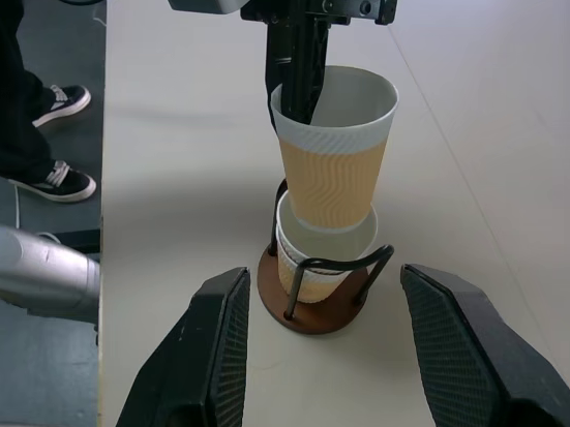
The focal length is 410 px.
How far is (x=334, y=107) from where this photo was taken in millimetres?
256

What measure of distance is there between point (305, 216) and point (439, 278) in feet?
0.632

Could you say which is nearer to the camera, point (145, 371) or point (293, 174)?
point (145, 371)

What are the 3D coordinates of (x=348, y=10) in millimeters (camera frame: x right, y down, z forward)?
(31, -100, 202)

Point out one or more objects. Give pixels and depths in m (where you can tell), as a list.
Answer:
- paper cup [317,286]: 0.316 m
- wire cup holder [313,316]

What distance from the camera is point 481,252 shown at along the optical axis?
0.423m

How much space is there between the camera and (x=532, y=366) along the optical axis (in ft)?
0.204

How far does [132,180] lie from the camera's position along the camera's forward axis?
0.425m

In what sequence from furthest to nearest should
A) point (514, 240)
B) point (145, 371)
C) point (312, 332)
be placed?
point (514, 240) → point (312, 332) → point (145, 371)

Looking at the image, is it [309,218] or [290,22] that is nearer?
[290,22]

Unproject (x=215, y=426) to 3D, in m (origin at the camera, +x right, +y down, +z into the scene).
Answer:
(-0.010, 0.032, 0.060)

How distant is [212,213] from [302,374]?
177 mm

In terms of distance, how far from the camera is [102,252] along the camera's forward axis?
1.246 ft

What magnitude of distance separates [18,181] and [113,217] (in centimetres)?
100.2

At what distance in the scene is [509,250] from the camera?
42.8cm

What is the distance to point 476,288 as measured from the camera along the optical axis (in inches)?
3.13

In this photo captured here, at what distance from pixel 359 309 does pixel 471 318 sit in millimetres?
306

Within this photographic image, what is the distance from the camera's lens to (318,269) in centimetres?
28.2
